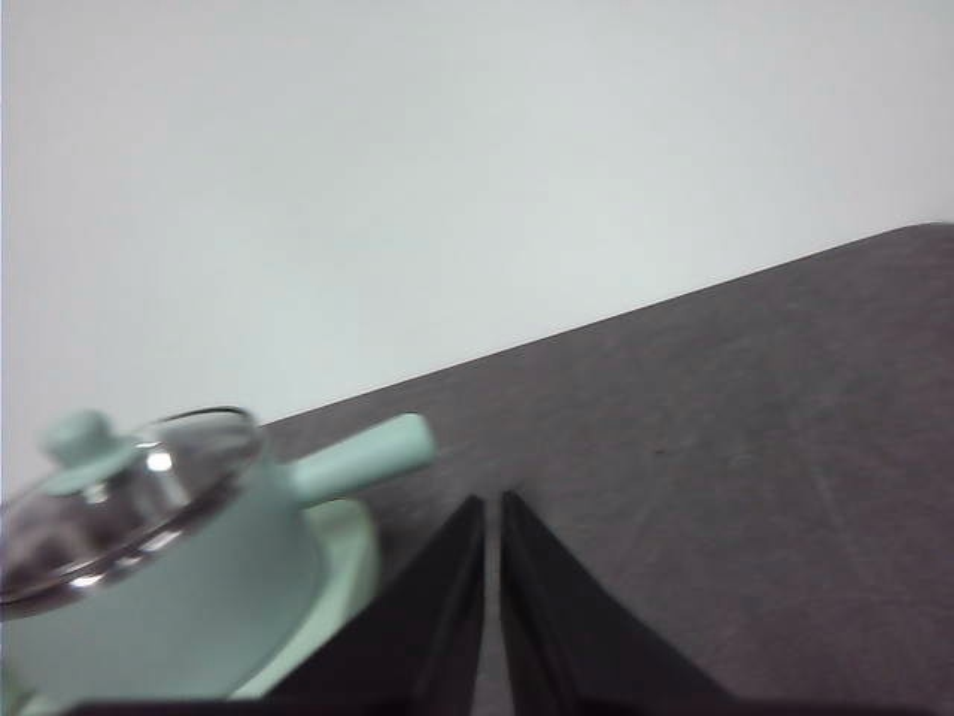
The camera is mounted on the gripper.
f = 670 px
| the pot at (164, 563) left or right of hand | left |
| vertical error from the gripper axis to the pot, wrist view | down by 0.12 metres |
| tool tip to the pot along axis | 0.14 metres |
